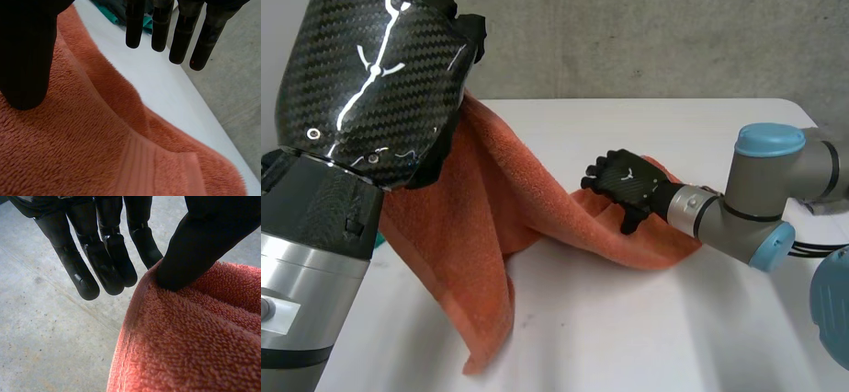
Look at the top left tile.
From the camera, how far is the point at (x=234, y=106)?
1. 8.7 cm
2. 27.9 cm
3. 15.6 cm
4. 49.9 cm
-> 4
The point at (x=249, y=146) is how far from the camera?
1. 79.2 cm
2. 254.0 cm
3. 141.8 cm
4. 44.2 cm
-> 4
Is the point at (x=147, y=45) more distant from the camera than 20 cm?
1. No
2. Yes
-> 2
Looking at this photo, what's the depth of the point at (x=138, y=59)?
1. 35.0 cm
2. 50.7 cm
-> 1
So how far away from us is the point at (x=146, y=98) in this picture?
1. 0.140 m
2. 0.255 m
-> 2
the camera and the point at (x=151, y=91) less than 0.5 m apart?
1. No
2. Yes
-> 2
